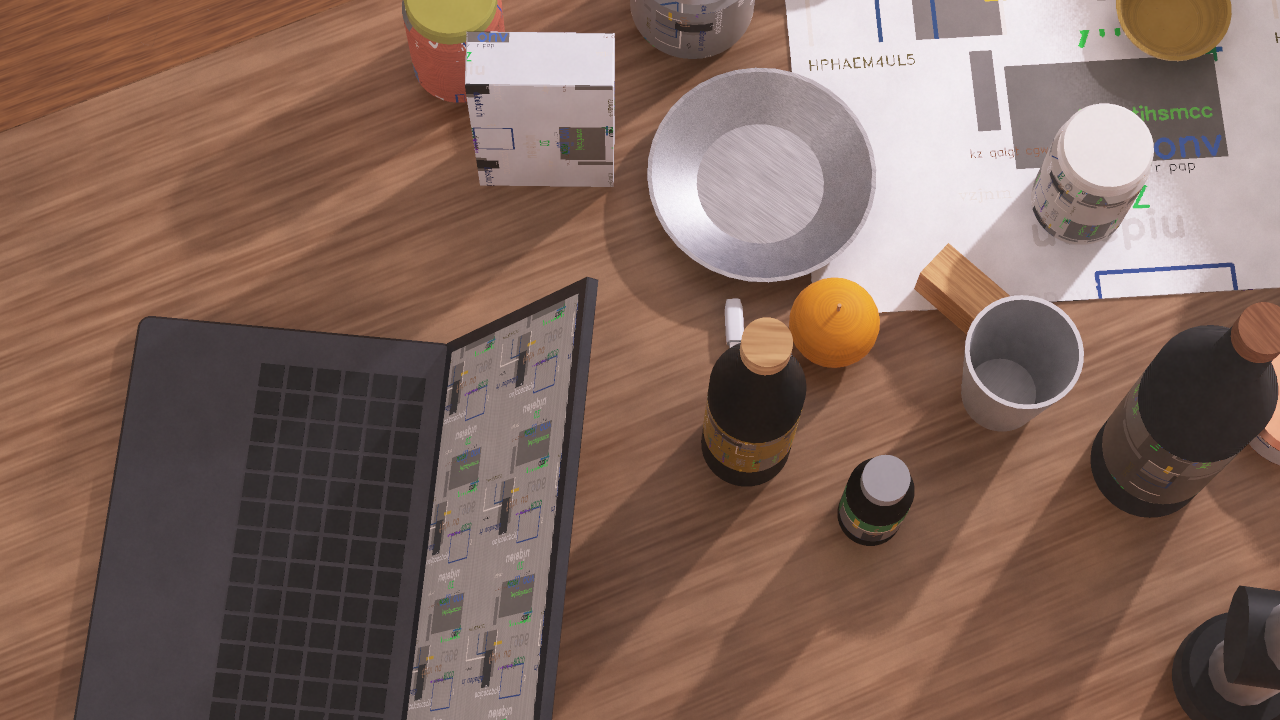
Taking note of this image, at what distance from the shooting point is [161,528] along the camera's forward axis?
1549 millimetres

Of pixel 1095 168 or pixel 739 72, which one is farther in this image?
pixel 739 72

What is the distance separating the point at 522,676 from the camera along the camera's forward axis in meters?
1.379

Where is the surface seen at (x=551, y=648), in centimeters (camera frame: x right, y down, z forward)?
(-5.1, 16.6, 136.1)

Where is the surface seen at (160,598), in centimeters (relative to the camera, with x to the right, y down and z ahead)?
(-31.2, 15.5, 153.6)

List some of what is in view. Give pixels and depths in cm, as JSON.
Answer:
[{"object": "box", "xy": [541, 107], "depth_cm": 149.8}, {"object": "bottle", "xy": [1189, 414], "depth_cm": 138.0}]

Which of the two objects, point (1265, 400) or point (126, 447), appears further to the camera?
point (126, 447)

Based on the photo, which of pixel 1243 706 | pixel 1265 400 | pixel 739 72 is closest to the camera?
pixel 1265 400

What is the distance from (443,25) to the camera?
1546 mm

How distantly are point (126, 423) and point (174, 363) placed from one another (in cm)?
5.1

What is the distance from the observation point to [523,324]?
4.883 feet

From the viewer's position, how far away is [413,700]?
1504 millimetres

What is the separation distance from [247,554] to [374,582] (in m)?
0.086

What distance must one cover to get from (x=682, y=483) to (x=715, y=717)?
0.157 m

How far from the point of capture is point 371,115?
1.647 metres

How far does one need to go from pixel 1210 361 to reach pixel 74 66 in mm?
1522

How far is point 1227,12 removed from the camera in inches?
64.86

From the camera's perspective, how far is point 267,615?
1.534m
